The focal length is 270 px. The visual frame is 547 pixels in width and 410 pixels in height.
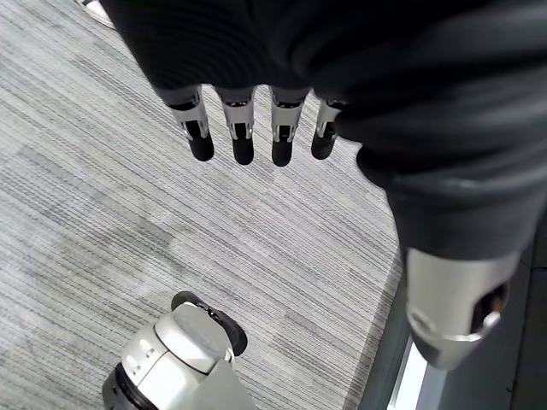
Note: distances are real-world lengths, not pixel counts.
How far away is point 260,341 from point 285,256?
19.8cm

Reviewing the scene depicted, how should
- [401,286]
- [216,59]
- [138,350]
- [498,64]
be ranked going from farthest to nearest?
[401,286] > [138,350] > [216,59] > [498,64]

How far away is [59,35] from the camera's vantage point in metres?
0.57

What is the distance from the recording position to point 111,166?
55.5cm

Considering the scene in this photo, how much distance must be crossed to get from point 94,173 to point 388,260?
75.7 cm

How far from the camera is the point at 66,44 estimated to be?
0.57m

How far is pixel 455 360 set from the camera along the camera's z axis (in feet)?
0.33

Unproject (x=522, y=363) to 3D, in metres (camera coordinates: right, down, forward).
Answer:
(0.594, 0.351, 0.647)

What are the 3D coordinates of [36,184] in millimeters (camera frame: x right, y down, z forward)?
(-458, -66, 502)

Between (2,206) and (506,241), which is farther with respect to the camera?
(2,206)

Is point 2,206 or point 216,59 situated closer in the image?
point 216,59

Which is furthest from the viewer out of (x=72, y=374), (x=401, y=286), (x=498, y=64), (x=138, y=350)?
(x=401, y=286)

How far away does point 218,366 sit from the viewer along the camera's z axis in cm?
25.5

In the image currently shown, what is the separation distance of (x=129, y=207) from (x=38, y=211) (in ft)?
0.49

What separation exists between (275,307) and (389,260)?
1.222 ft

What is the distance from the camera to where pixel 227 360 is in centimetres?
27.7

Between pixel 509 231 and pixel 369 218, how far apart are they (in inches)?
29.49

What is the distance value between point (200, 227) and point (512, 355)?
839mm

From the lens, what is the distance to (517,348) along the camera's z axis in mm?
686

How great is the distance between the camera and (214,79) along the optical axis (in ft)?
0.25

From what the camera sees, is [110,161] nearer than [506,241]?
No

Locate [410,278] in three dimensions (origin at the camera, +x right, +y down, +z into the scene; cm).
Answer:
(3.9, 1.7, 8.1)

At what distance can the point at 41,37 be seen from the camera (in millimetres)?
557
